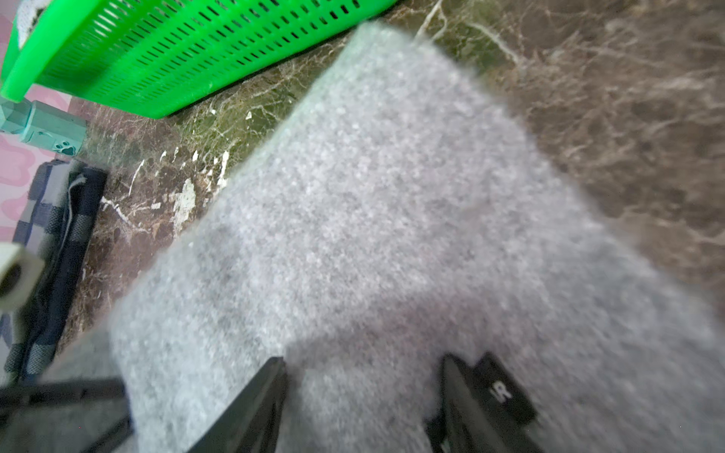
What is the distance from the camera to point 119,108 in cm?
23.8

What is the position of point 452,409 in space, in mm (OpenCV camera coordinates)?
(31, 56, 84)

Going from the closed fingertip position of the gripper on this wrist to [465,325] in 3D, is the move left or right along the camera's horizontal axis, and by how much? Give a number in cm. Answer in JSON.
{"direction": "right", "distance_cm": 4.1}

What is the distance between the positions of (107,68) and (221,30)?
0.335 feet

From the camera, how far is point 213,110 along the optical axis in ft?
0.762

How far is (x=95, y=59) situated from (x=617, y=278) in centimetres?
30.7

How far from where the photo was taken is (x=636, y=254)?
0.086 meters

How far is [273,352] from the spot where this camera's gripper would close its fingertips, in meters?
0.047

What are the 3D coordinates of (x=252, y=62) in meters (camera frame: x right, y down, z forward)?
(-0.078, -0.112, 0.185)

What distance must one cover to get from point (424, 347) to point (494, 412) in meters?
0.039

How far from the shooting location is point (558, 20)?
110 millimetres

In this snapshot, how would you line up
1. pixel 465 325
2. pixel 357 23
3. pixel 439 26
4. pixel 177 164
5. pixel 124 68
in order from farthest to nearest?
1. pixel 177 164
2. pixel 124 68
3. pixel 357 23
4. pixel 439 26
5. pixel 465 325

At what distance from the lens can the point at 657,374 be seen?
0.077 metres

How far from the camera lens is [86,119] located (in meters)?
0.417

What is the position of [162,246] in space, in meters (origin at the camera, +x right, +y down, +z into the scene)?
(-0.182, 0.016, 0.234)

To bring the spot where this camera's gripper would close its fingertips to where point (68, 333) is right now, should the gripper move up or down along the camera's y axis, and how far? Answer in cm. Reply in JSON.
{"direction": "down", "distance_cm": 6.6}

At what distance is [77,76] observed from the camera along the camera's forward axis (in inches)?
7.45

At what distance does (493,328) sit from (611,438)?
0.041 meters

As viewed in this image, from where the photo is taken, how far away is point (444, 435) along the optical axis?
0.095 meters

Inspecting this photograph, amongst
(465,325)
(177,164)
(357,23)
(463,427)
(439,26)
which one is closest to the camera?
(463,427)

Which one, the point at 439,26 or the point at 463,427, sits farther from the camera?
the point at 439,26

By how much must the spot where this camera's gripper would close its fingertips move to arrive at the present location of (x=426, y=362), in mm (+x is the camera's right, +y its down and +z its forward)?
(26, 1, 8)

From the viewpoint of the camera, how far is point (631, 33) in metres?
0.097

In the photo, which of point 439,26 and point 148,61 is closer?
point 439,26

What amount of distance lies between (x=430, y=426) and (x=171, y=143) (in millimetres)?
311

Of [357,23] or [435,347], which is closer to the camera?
[435,347]

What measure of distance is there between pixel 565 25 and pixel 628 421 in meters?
0.140
